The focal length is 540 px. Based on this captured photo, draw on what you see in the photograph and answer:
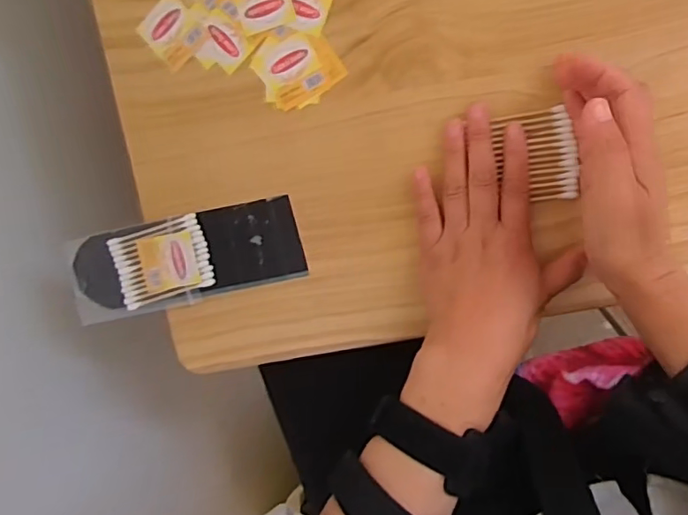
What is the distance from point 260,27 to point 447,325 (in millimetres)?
237

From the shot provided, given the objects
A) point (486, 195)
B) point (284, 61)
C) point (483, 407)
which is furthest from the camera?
point (284, 61)

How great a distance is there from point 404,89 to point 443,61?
1.29 inches

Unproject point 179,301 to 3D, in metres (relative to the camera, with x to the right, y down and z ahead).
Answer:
(-0.117, 0.030, 0.419)

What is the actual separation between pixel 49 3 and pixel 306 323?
1.567ft

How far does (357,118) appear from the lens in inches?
14.59

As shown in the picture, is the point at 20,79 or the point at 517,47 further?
the point at 20,79

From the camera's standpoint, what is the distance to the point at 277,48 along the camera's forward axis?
37.2cm

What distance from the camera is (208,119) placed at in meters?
0.39

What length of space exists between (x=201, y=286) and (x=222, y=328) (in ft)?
0.11

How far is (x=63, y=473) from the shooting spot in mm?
492

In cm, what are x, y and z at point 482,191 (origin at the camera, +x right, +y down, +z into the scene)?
(9.0, -4.3, 33.8)

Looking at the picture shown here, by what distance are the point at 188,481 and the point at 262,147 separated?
0.41m

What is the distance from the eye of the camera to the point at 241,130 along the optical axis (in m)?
0.38

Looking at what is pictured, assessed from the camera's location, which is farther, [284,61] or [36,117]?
[36,117]

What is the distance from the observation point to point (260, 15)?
1.213 ft

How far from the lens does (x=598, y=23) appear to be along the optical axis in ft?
1.04

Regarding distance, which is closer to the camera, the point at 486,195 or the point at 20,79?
the point at 486,195

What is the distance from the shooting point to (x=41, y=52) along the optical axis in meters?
0.59

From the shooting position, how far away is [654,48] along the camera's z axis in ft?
1.02

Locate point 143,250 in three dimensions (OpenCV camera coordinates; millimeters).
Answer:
(-142, -7, 416)

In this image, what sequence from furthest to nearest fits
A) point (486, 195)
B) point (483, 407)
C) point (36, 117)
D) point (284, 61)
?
point (36, 117), point (284, 61), point (486, 195), point (483, 407)

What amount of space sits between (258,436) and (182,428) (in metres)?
0.11
